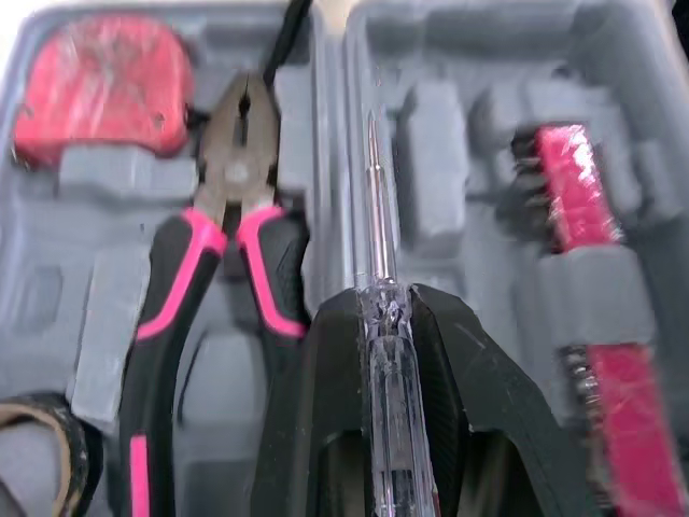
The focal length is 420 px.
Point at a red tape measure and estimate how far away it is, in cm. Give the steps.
Position in the image: (101, 74)
Edges: (25, 93), (191, 81)
Size in pixels = √((191 − 25)² + (93 − 81)²) = 166 px
Real size ≈ 6.0 cm
Depth = focal length × real size / size in pixels = 420 × 6.0 / 166 = 15.2 cm
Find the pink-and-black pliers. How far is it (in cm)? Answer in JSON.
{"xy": [198, 246], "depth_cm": 12.8}
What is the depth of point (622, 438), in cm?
11.5
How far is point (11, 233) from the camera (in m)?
0.139
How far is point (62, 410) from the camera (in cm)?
11.8
